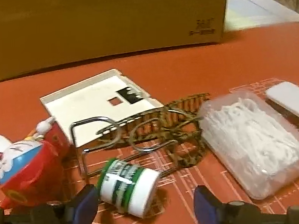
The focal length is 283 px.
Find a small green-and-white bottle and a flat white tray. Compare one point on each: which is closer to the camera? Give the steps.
Small green-and-white bottle: at (127, 181), depth ≈ 16.4 cm
Flat white tray: at (94, 101), depth ≈ 27.1 cm
Depths: 16.4 < 27.1
Answer: small green-and-white bottle
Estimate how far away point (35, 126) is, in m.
0.250
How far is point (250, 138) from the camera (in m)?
0.198
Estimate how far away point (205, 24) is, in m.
0.337
